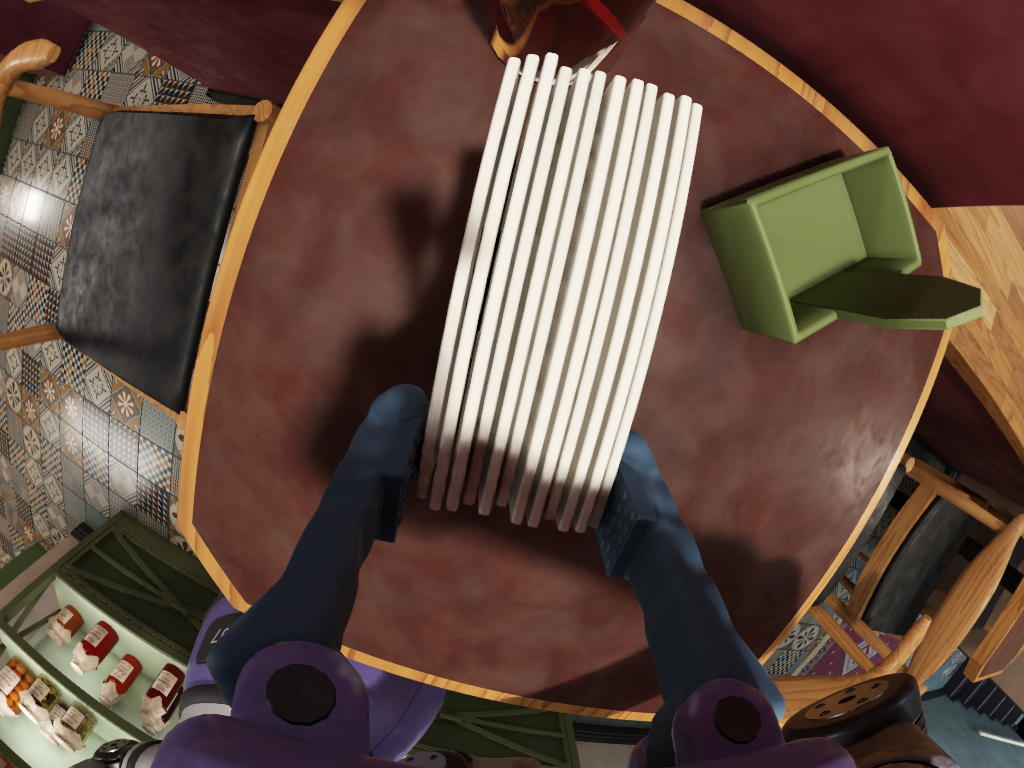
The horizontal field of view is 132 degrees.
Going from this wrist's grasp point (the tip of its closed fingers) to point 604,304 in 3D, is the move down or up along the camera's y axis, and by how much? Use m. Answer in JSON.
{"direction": "up", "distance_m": 0.040}

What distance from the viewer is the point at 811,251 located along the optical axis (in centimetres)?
25.5

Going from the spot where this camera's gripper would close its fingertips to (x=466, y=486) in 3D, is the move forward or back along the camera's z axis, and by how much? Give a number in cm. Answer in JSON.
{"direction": "back", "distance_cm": 1.8}

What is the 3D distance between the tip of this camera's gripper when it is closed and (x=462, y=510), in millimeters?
173

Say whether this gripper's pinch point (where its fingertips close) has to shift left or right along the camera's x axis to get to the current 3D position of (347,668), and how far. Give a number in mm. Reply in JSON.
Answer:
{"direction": "left", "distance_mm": 22}

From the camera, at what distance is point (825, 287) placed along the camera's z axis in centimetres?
24.6

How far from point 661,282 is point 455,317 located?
0.05m

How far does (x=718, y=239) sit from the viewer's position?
24.5 centimetres

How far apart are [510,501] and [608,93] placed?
0.11 metres

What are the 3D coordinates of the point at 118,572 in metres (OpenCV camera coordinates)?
(-1.609, 0.771, 1.199)

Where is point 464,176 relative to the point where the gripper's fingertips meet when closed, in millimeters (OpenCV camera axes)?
(-28, -143, 107)

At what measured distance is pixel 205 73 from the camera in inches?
33.11

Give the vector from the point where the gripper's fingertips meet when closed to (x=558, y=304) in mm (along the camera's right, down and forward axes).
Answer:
(12, -40, -25)

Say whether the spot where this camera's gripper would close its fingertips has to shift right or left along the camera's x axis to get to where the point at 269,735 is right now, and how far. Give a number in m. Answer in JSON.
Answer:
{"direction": "left", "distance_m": 0.024}

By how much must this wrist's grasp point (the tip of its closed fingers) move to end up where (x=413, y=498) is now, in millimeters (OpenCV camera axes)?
(-66, 56, 154)

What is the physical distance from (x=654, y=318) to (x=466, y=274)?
4.7 cm

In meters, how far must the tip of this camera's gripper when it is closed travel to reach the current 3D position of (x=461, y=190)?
0.17

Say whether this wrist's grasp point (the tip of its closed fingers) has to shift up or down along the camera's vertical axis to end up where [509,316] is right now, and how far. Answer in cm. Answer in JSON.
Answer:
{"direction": "up", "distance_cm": 3.7}

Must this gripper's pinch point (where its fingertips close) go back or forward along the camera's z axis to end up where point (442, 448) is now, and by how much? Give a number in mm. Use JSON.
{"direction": "back", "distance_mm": 27}

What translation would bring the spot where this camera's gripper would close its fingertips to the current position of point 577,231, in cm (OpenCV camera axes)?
(1.6, -5.7, -3.2)
